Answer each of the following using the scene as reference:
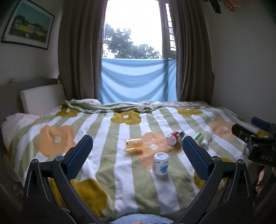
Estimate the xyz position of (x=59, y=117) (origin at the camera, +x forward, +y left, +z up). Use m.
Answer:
(0.666, 0.618, -0.095)

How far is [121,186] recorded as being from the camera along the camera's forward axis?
0.921 feet

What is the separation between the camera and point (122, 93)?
1402mm

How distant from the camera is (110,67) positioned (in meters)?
1.298

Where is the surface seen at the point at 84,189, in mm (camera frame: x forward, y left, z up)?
(240, 184, -281)

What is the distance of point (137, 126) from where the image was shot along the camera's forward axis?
2.383 ft

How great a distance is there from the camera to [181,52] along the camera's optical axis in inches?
46.66

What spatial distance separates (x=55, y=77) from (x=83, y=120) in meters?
0.886

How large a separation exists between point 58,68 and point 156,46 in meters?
1.382

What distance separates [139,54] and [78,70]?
838mm

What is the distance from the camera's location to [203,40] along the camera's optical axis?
3.624 feet

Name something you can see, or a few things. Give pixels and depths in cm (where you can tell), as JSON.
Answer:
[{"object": "blue cloth", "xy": [138, 79], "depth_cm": 138.5}, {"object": "white bottle", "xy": [160, 163], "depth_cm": 33.0}, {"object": "window", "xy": [133, 29]}, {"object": "striped blanket", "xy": [110, 172], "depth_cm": 33.4}, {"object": "cup", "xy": [134, 144], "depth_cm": 47.6}]

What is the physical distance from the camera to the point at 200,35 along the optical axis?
1.079 meters

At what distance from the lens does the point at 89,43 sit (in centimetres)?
99.1

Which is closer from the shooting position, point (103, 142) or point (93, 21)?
point (103, 142)

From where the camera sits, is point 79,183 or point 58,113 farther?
point 58,113

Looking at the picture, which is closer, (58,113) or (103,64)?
(58,113)

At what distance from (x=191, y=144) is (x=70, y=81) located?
1396mm
